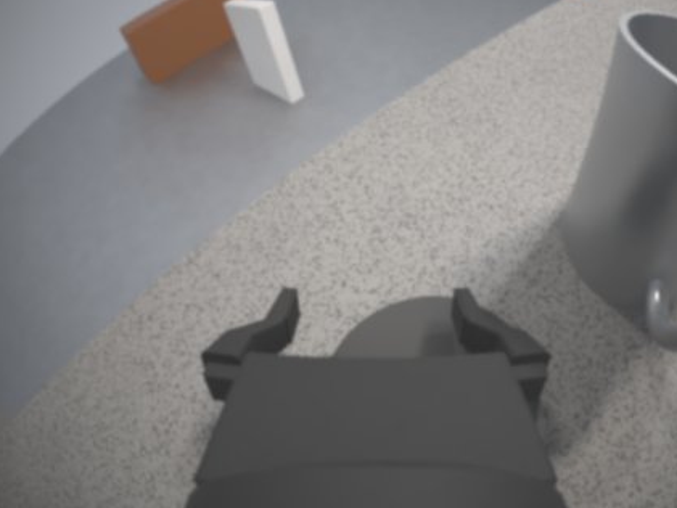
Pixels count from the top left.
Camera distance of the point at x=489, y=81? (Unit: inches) 9.2 inches
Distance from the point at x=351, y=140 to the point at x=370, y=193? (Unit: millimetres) 51 millimetres
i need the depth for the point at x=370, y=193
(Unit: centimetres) 20.0 centimetres
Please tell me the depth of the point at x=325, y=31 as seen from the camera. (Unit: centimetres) 177.2 centimetres
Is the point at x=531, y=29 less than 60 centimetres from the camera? yep
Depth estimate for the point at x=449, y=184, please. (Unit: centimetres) 19.0 centimetres
